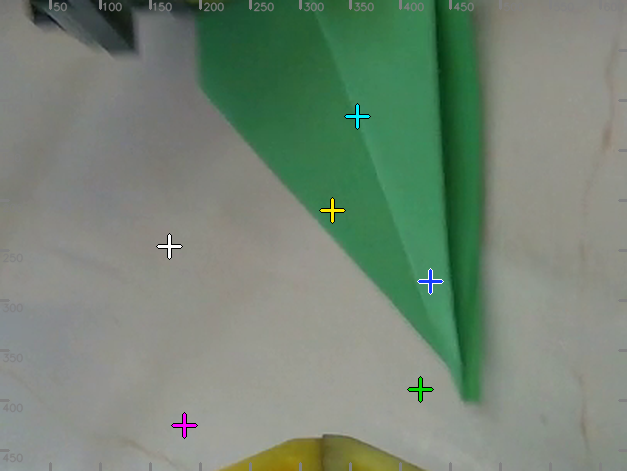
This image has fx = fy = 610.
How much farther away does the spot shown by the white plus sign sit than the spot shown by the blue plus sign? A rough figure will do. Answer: 73mm.
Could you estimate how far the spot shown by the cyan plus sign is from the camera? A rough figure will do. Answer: 159mm.
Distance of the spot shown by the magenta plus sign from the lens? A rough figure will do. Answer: 206mm.
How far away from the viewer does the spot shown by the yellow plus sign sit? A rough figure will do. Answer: 165mm.
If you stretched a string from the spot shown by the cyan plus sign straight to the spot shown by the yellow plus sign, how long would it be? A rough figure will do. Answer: 26mm.
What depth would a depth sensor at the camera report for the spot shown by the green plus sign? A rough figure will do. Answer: 145mm.
